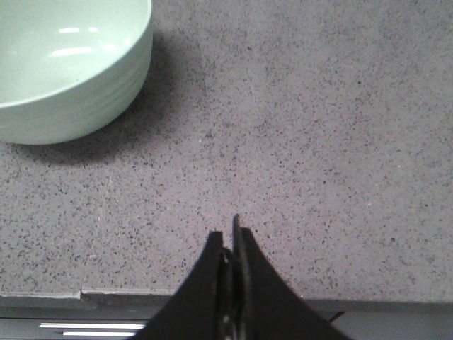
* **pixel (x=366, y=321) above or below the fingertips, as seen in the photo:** below
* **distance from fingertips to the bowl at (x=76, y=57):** 33.4 cm
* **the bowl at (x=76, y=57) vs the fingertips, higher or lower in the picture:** higher
